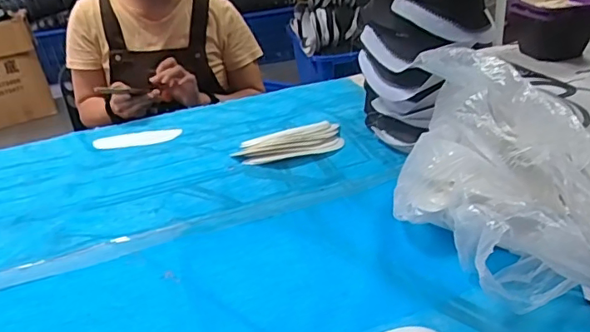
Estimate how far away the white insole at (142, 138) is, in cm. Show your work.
Opposite edges: (92, 144), (181, 134)
Physical size ≈ 17.6 cm
Size in the image = √((181 - 92)² + (144 - 134)²) = 90 px
Focal length ≈ 530 px
Depth = focal length × physical size / size in the image = 530 × 17.6 / 90 = 103.6 cm
